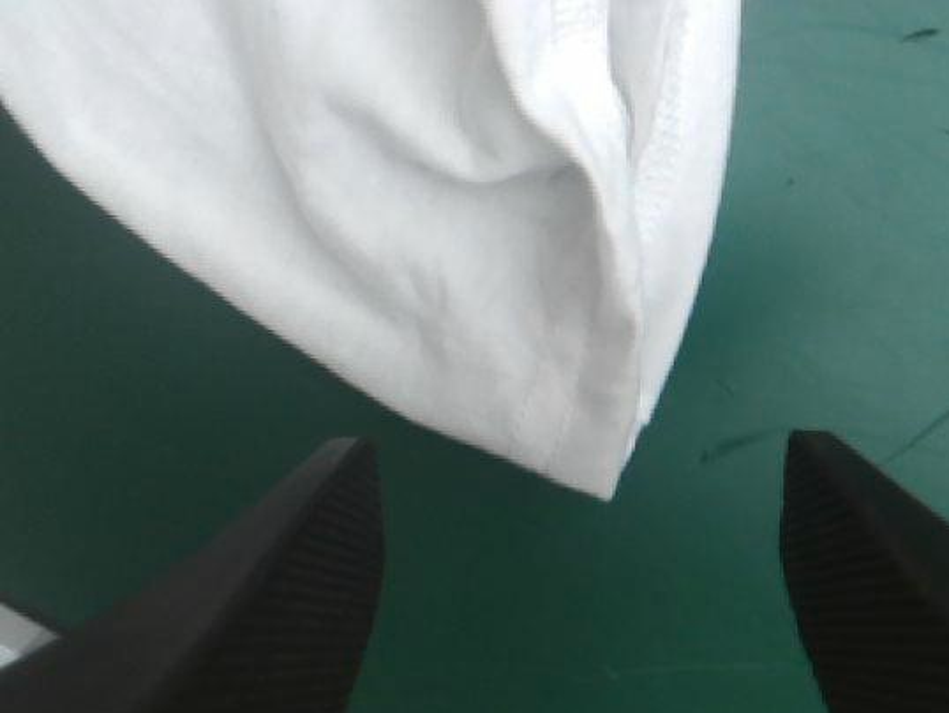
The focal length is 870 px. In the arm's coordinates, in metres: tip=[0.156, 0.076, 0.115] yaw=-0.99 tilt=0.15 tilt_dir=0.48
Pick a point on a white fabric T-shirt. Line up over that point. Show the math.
White fabric T-shirt: pixel (417, 115)
Going straight down, the gripper lands at: (567, 410)
Offset right in the image ≈ -0.026 m
Offset up in the image ≈ 0.051 m
Image right, in the arm's axes = (cos(yaw), sin(yaw)) = (cos(-0.99), sin(-0.99)) = (0.549, -0.836)
Image up, in the arm's axes = (-sin(yaw), cos(yaw)) = (0.836, 0.549)
Move = offset right · image right + offset up · image up = -0.026 · (0.549, -0.836) + 0.051 · (0.836, 0.549) = (0.028, 0.050) m
Target = tip + move = (0.156, 0.076) + (0.028, 0.050) = (0.184, 0.126) m
Length of the move = √(0.028² + 0.050²) = 0.057 m
Lined up already (within 0.02 m)? 0.057 ≥ 0.02, so no
